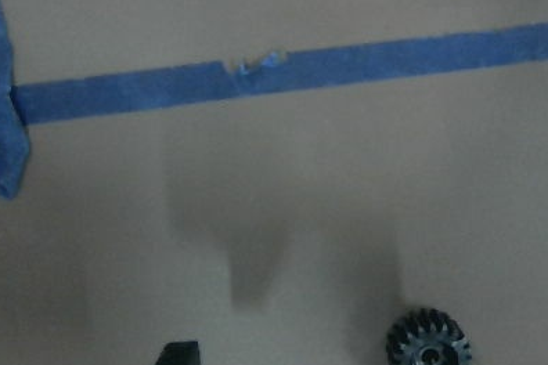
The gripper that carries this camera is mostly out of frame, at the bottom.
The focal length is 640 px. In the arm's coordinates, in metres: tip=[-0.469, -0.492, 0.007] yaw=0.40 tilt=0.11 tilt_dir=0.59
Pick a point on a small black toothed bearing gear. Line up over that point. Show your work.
Small black toothed bearing gear: pixel (429, 351)
Going straight down, the gripper lands at: (381, 324)
Gap right in the image ~ 0.013 m
Gap up in the image ~ -0.006 m
Image right, in the arm's axes = (cos(yaw), sin(yaw)) = (cos(0.40), sin(0.40)) = (0.921, 0.389)
Image up, in the arm's axes = (-sin(yaw), cos(yaw)) = (-0.389, 0.921)
Move = gap right * image right + gap up * image up = 0.013 * (0.921, 0.389) + (-0.006) * (-0.389, 0.921) = (0.014, 0.000) m
New position = tip + move = (-0.469, -0.492) + (0.014, 0.000) = (-0.455, -0.492) m
Distance to move = sqrt(0.014**2 + 0.000**2) = 0.014 m
Lined up already (within 0.02 m)? 0.014 < 0.02, so yes
